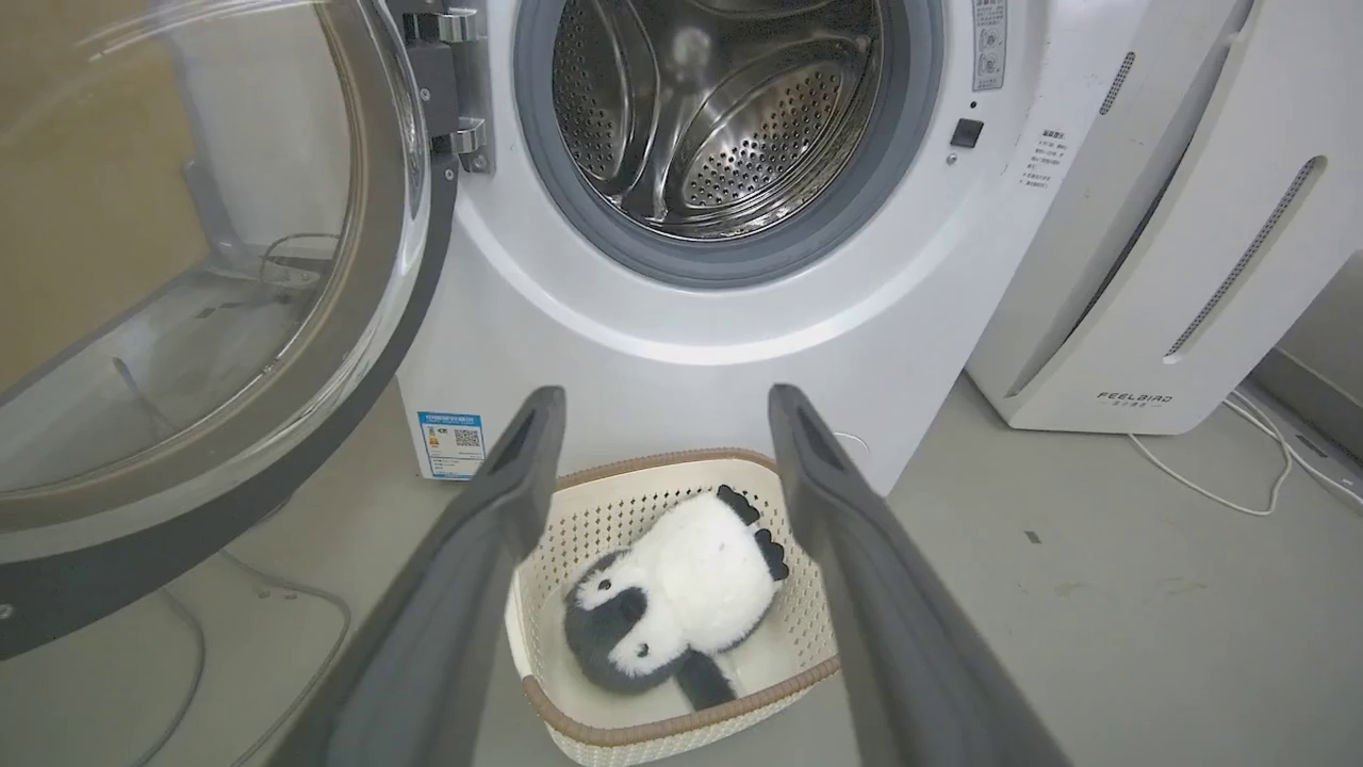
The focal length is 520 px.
How wide should I open the fingers to get around the blue-edged label at pixel (452, 429), in inches? Digits only.
3

Distance between the blue-edged label at pixel (452, 429) and the panda plush at pixel (669, 600) please
Report lengths in inches. Digits only.
12

whats closer to the camera the white appliance at pixel (1199, 232) or the panda plush at pixel (669, 600)
panda plush

